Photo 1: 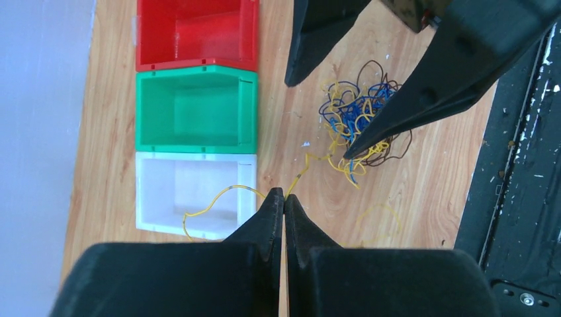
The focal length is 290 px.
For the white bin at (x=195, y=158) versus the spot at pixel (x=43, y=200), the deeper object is the spot at pixel (x=43, y=200).
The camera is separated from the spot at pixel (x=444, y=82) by 10.5 cm.
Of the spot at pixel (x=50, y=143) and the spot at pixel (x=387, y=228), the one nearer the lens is the spot at pixel (x=387, y=228).
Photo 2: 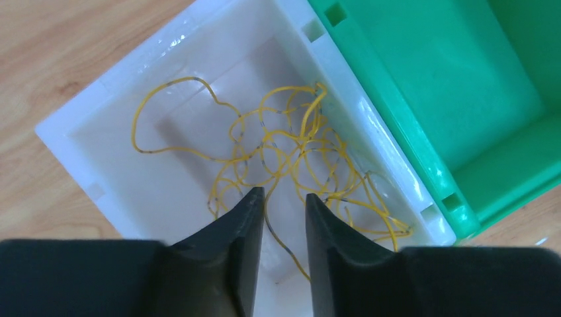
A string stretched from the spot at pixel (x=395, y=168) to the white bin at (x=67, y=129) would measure 13.6 cm.
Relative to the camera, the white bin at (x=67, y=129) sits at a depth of 11.6 cm.
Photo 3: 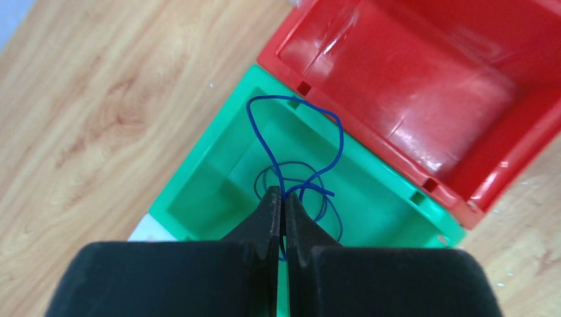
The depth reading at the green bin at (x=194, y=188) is 19.7 cm.
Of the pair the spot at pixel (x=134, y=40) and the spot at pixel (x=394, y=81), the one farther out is the spot at pixel (x=134, y=40).
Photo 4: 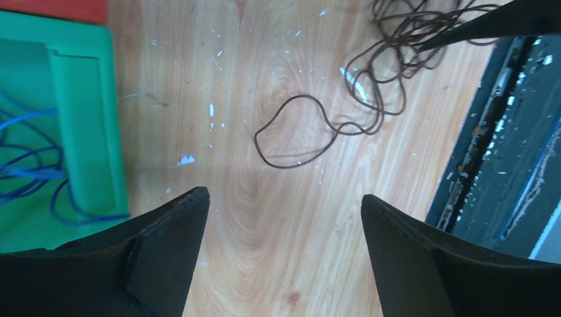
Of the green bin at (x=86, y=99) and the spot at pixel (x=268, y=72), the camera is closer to the green bin at (x=86, y=99).
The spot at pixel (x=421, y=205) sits 27.1 cm from the camera.
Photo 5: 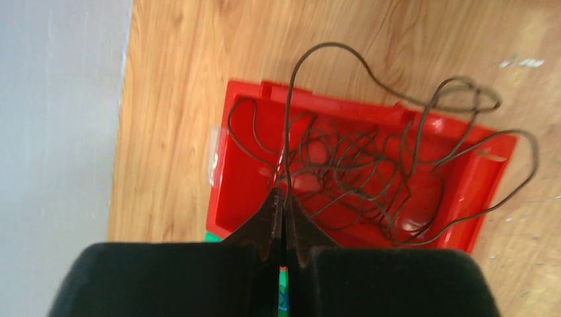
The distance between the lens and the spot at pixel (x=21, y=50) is 29.0 cm.
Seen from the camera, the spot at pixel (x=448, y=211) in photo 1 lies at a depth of 37.4 cm.
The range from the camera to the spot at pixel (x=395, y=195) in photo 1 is 39.5 cm.
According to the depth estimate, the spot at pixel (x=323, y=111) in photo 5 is 16.9 cm from the camera.
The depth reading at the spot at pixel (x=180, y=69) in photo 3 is 26.3 cm.
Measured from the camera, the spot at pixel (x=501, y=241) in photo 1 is 35.7 cm away.
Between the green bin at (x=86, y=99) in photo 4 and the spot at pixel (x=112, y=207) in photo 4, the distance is 6.6 cm.
